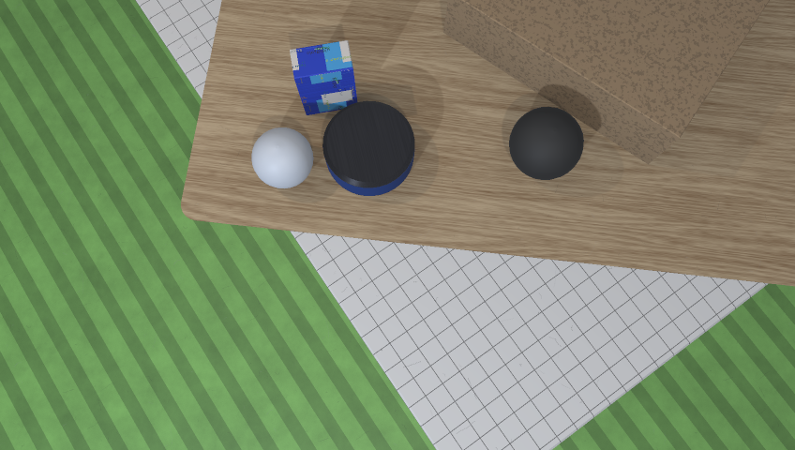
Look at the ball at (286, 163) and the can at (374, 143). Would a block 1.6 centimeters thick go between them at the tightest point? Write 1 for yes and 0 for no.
0
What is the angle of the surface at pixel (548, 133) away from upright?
79°
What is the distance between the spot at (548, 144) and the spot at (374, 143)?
15.5 centimeters
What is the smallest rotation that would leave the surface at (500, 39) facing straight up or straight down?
90°
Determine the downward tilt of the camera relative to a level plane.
76°
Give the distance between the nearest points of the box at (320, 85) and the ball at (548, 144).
14.9 centimeters
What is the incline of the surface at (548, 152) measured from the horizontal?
36°
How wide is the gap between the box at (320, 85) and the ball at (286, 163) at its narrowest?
2.9 centimeters
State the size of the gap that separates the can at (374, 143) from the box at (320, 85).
0.9 centimeters
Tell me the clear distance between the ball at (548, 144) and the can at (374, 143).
8.7 centimeters
